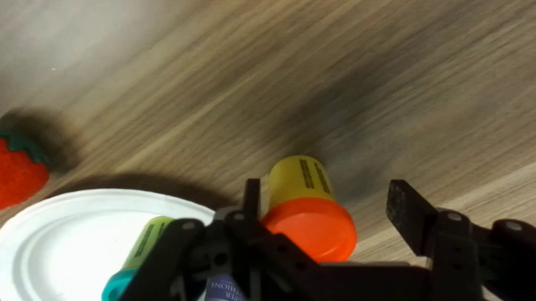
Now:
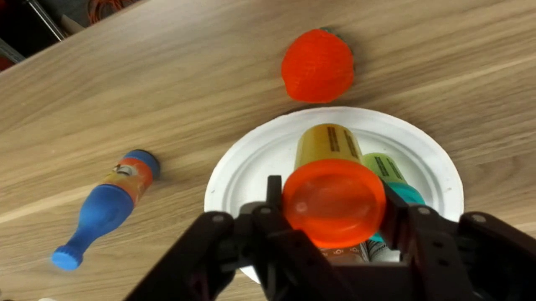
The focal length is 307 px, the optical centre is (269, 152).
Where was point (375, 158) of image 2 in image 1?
[149, 226]
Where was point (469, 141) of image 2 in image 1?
[242, 182]
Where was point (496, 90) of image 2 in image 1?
[228, 128]
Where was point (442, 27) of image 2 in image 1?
[121, 83]
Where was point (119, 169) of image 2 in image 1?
out of view
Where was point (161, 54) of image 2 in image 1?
out of view
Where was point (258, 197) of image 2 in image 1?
[78, 285]
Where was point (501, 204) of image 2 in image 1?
hidden
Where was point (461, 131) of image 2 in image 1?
[224, 174]
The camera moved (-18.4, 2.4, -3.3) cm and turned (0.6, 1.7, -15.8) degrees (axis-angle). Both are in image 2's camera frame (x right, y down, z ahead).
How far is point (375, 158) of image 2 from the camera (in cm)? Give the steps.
Match in image 1: (149, 226)
Lens distortion: small
With the camera's turn undone = (149, 226) rotated by (-0.6, -1.7, 15.8) degrees = (122, 193)
Parallax in x = 122 - 375 = -253 px
Pixels from centre = 122 - 269 = -147 px
Depth = (focal length · move right - pixels from centre · move ahead) / parallax = (307 · (-18.4) - (-147) · (-3.3)) / (-253) = (-5648.8 - 485.1) / (-253) = -6133.9 / (-253) = 24.2 cm
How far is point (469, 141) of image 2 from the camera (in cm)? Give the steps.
Match in image 1: (242, 182)
Lens distortion: small
With the camera's turn undone = (242, 182) rotated by (-0.6, -1.7, 15.8) degrees = (225, 176)
Parallax in x = 225 - 469 = -244 px
Pixels from centre = 225 - 269 = -44 px
Depth = (focal length · move right - pixels from centre · move ahead) / parallax = (307 · (-18.4) - (-44) · (-3.3)) / (-244) = (-5648.8 - 145.2) / (-244) = -5794 / (-244) = 23.7 cm
